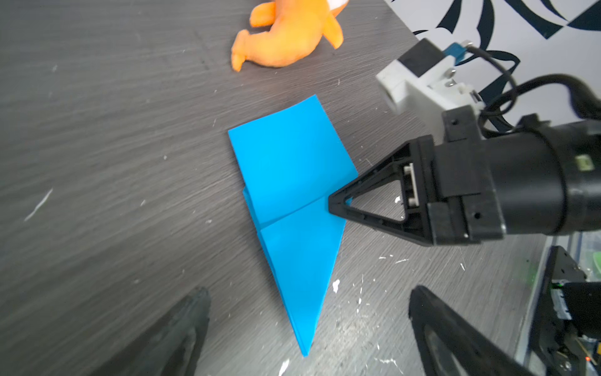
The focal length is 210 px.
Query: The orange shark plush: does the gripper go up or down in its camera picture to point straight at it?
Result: up
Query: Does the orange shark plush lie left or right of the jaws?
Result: left
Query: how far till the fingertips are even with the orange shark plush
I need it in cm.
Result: 24.8
